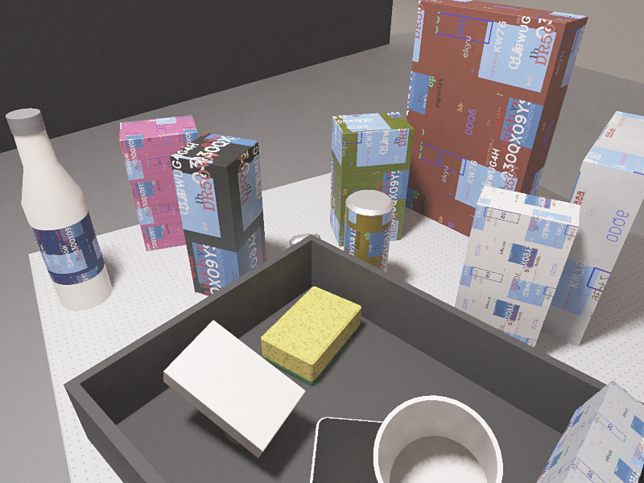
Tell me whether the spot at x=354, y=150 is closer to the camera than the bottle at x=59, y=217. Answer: no
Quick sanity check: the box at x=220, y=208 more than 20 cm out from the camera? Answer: yes
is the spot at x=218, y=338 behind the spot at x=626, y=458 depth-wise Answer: yes
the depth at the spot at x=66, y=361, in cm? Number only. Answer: 51.4
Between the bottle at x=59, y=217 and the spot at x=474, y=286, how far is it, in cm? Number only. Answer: 43.9
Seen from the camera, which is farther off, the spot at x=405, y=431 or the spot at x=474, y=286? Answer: spot at x=474, y=286
